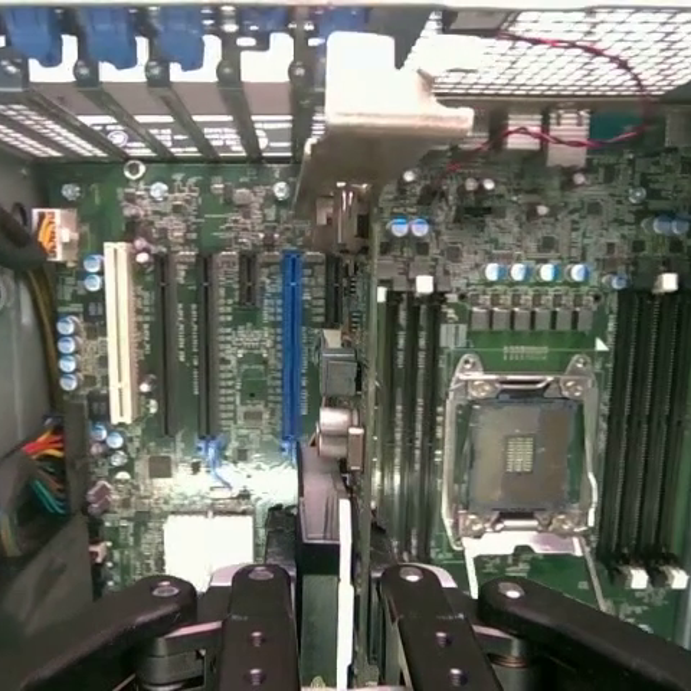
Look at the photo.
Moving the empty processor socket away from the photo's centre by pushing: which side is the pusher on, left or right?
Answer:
left
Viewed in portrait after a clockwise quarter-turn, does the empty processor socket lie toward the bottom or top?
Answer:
bottom
